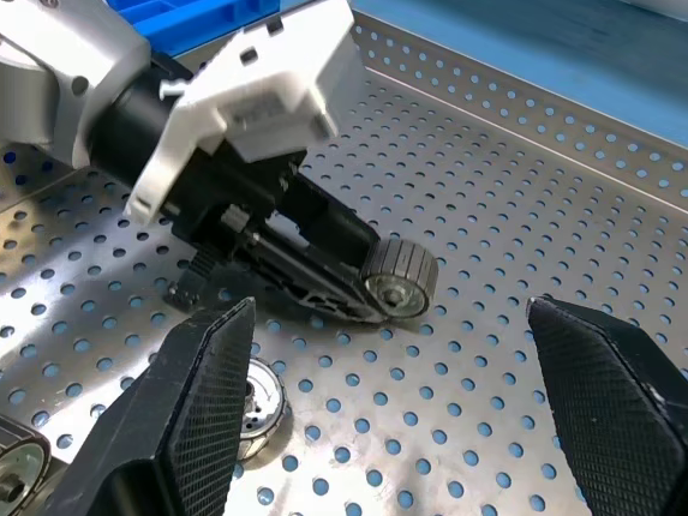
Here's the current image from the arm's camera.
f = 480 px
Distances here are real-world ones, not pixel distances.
Measured point to point, point <394, 504> and point <208, 480> are 5.4 in apart.
As the crow flies, point <160, 19> to point <342, 366> is 9.4 in.
Out of point <27, 421> and point <160, 19>, closest to the camera is point <27, 421>.
In the real scene, point <156, 285> and point <414, 247> are separated by 5.1 in, point to point.
Measured from the camera, point <342, 366> is 8.7 in away.
